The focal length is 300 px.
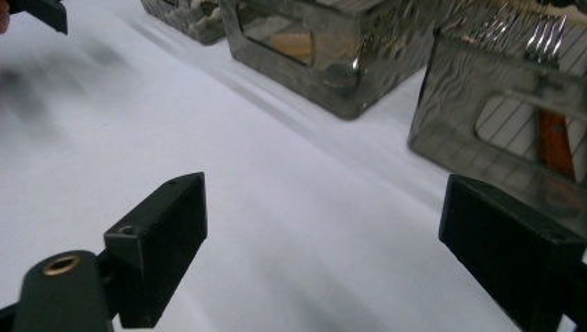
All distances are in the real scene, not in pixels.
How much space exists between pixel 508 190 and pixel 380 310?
95 millimetres

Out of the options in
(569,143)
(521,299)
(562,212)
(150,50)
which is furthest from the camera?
(150,50)

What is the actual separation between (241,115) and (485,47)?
16.1cm

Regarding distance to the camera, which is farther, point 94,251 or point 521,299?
point 94,251

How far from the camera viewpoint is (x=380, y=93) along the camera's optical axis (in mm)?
225

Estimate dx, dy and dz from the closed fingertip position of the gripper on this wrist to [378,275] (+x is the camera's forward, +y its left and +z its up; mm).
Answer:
(32, -32, -46)

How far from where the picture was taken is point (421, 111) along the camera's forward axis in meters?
0.17

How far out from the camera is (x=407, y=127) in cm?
21.0

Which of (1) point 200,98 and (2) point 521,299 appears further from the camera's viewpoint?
(1) point 200,98

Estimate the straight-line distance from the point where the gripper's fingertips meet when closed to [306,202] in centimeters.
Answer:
6.5

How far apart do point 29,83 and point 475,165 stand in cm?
38.7

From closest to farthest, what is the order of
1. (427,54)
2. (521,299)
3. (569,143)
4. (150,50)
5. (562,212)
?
(521,299) < (562,212) < (569,143) < (427,54) < (150,50)

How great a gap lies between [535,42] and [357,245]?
0.27 metres

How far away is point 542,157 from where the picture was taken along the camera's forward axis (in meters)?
0.18

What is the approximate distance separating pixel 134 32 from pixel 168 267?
364mm

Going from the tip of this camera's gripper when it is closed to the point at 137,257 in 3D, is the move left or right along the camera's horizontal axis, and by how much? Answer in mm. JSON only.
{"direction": "left", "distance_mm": 41}

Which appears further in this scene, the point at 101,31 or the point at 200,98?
the point at 101,31

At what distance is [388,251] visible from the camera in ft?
0.50

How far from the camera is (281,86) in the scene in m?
0.25

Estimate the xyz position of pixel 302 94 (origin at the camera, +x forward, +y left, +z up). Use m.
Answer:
(0.239, -0.007, 0.057)

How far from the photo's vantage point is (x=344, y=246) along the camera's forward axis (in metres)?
0.16

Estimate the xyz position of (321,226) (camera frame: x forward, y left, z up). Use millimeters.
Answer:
(164, -16, -33)

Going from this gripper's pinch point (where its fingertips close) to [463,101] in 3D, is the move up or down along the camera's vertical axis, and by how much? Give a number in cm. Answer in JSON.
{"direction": "up", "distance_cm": 3.9}

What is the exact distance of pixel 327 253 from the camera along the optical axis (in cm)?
15.4

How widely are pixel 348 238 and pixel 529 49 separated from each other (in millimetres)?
252

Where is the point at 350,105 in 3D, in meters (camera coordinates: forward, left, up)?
(0.209, -0.040, 0.042)

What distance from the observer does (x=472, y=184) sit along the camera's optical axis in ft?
0.28
